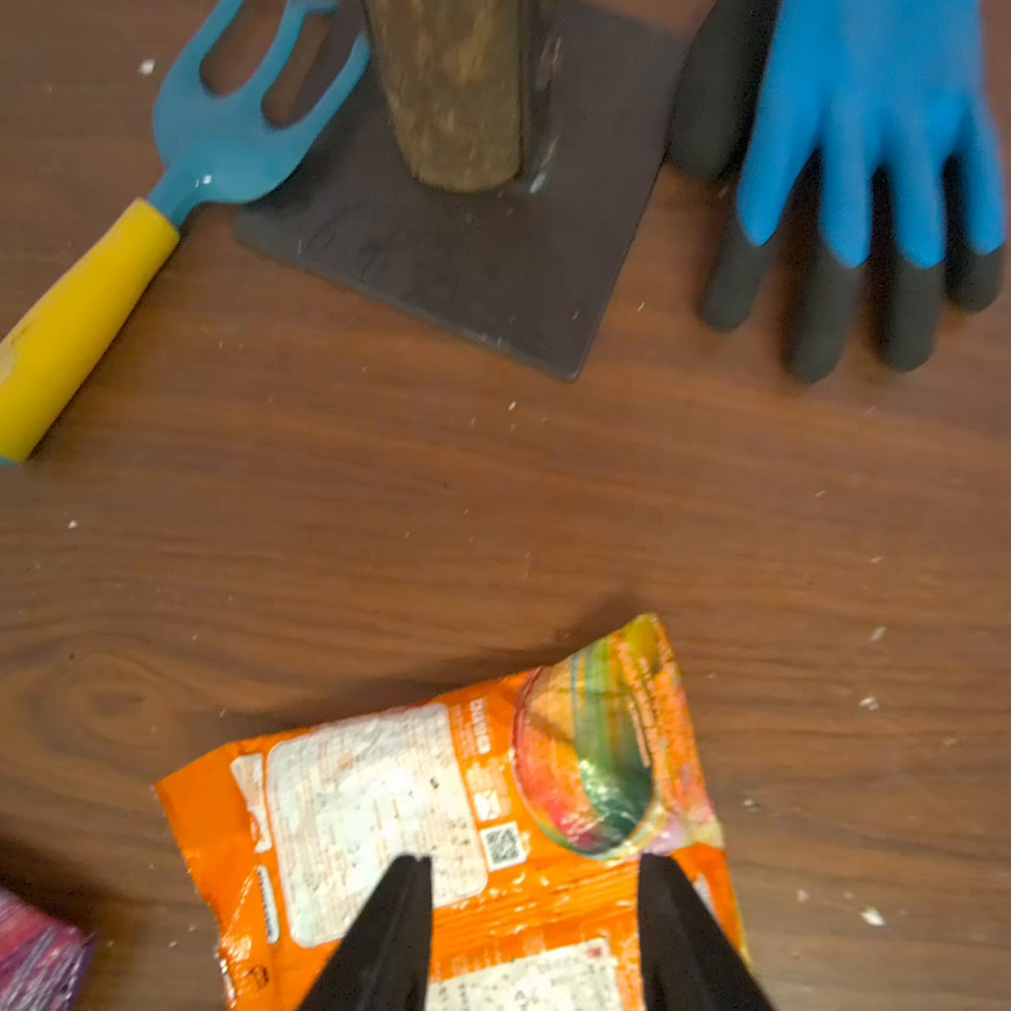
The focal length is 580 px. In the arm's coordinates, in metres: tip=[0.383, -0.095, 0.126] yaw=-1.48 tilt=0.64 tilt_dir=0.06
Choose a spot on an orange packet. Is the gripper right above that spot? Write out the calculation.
Orange packet: pixel (538, 777)
Where the gripper would land: (518, 759)
Offset right in the picture ~ 0.007 m
Offset up in the picture ~ -0.006 m
Picture right, in the arm's axes = (cos(yaw), sin(yaw)) = (cos(-1.48), sin(-1.48)) = (0.091, -0.996)
Picture up, in the arm's axes = (-sin(yaw), cos(yaw)) = (0.996, 0.091)
Move = offset right * picture right + offset up * picture up = 0.007 * (0.091, -0.996) + (-0.006) * (0.996, 0.091) = (-0.005, -0.008) m
Goal = tip + move = (0.383, -0.095) + (-0.005, -0.008) = (0.378, -0.103) m
Length of the move = sqrt((-0.005)**2 + (-0.008)**2) = 0.009 m
Lined up (within 0.02 m)? 0.009 < 0.02, so yes
